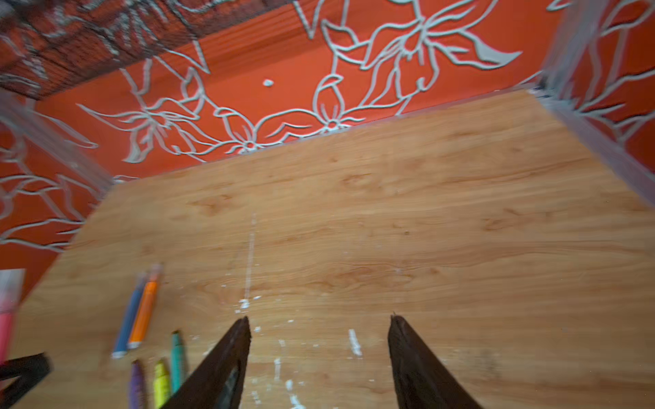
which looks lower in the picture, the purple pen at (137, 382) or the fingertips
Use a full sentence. In the picture, the purple pen at (137, 382) appears lower than the fingertips.
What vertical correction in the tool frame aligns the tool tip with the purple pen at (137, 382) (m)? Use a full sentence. The up/down move of the end effector in its own frame that lines it up with the purple pen at (137, 382) is 0.272 m down.
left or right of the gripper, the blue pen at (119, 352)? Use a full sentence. Relative to my fingers, the blue pen at (119, 352) is on my left.
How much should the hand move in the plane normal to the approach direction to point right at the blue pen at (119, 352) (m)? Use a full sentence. The alignment correction needed for the blue pen at (119, 352) in the end effector's frame is 0.307 m left and 0.273 m down.
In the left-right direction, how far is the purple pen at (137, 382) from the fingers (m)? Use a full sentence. The horizontal offset in the image from the tool tip to the purple pen at (137, 382) is 0.252 m left.
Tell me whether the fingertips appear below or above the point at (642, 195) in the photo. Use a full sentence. The fingertips appear below the point at (642, 195) in the photo.
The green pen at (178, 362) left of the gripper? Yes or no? yes
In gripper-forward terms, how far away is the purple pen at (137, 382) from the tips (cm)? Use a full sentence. The gripper's remaining advance to be level with the purple pen at (137, 382) is 11.8 cm.
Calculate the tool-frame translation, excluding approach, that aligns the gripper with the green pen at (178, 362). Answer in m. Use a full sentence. The alignment correction needed for the green pen at (178, 362) in the end effector's frame is 0.194 m left and 0.248 m down.
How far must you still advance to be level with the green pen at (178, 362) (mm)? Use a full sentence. Along the gripper's pointing direction, the green pen at (178, 362) lies ahead of the fingertips by 128 mm.
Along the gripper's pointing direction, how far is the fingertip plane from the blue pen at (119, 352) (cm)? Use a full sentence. The gripper's remaining advance to be level with the blue pen at (119, 352) is 15.7 cm.
